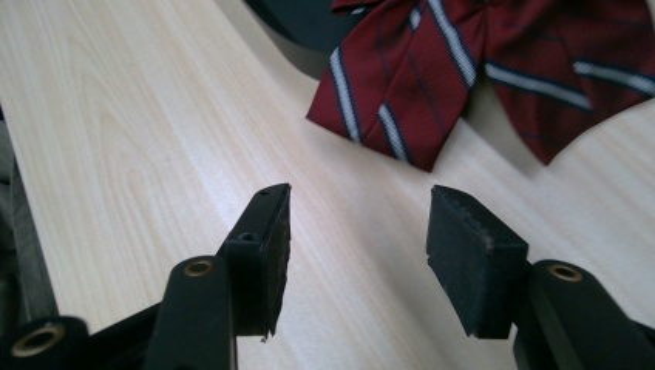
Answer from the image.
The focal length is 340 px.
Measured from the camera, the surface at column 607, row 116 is 14 centimeters away.
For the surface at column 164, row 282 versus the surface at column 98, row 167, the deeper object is the surface at column 98, row 167.
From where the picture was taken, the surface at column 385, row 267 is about 15 centimeters away.
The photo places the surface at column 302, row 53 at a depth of 16 centimeters.
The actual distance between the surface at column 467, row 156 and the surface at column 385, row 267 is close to 6 centimeters.
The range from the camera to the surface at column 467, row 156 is 15 centimeters.
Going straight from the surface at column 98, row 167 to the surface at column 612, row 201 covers 27 centimeters.
